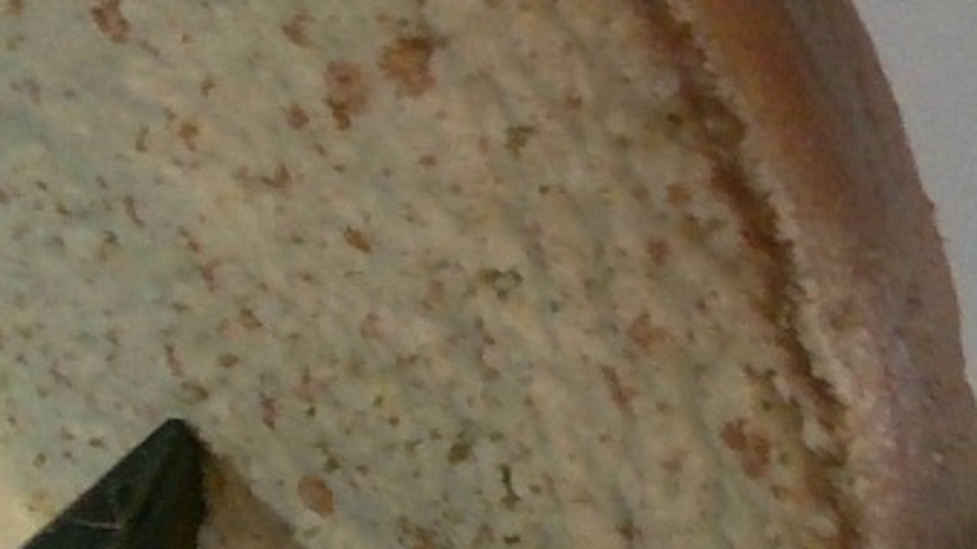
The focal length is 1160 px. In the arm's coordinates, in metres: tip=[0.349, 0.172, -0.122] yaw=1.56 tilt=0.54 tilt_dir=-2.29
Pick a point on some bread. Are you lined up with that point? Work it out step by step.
Bread: pixel (423, 287)
Where the gripper would land: (573, 470)
Gap right in the image ≈ -0.004 m
Gap up in the image ≈ 0.020 m
Image right, in the arm's axes = (cos(yaw), sin(yaw)) = (cos(1.56), sin(1.56)) = (0.011, 1.000)
Image up, in the arm's axes = (-sin(yaw), cos(yaw)) = (-1.000, 0.011)
Move = gap right * image right + gap up * image up = -0.004 * (0.011, 1.000) + 0.020 * (-1.000, 0.011) = (-0.020, -0.004) m
Goal = tip + move = (0.349, 0.172) + (-0.020, -0.004) = (0.329, 0.168) m
Length of the move = sqrt((-0.020)^2 + (-0.004)^2) = 0.02040 m
Lined up (within 0.02 m)? 0.02040 >= 0.02, so no
